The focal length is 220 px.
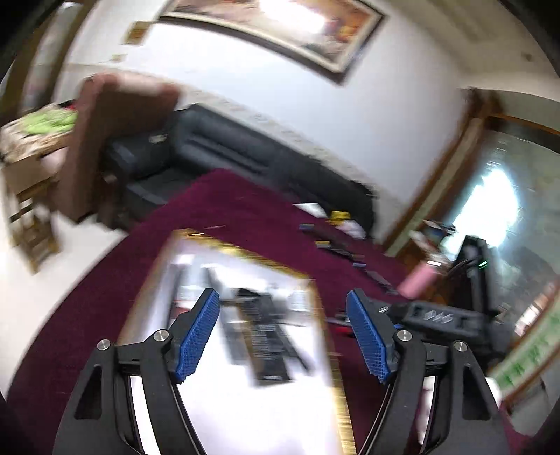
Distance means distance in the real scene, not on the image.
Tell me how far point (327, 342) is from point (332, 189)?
4.603 ft

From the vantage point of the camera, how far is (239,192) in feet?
1.90

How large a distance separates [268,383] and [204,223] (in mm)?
297

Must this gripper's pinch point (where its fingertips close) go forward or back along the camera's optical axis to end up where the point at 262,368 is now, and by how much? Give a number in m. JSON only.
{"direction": "forward", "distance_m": 0.080}

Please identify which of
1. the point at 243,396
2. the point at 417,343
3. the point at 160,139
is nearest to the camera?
the point at 417,343

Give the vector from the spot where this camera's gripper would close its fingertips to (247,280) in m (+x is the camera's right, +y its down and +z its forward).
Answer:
(-0.051, 0.033, 0.191)

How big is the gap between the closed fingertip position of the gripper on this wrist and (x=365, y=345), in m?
0.06

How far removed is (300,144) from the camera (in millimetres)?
1592

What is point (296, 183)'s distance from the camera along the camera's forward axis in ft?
4.95

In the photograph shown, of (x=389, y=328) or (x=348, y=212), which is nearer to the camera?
(x=389, y=328)

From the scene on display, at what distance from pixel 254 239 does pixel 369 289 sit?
32.4cm

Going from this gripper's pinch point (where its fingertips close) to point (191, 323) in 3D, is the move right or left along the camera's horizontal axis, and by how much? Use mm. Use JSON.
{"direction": "left", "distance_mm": 38}

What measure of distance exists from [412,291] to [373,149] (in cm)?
138.7

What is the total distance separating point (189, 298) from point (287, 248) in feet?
0.90

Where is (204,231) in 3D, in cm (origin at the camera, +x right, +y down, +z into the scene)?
(-13.7, -0.9, 36.9)

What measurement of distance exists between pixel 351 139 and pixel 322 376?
1732 millimetres

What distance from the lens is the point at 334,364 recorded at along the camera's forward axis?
0.870 ft

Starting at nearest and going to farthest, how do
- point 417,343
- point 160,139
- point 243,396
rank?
point 417,343, point 243,396, point 160,139

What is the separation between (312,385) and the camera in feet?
0.71

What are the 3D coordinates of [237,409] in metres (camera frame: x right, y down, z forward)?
(-0.043, 0.170, 0.156)

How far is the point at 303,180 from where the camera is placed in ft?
4.95

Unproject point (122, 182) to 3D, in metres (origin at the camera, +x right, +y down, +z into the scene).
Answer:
(-0.845, -0.285, 0.891)

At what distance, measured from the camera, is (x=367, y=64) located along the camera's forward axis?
4.014 ft

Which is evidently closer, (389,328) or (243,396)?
(389,328)

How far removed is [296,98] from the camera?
4.630 feet

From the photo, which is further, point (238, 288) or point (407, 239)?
point (407, 239)

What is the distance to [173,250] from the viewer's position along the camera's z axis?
28.4 cm
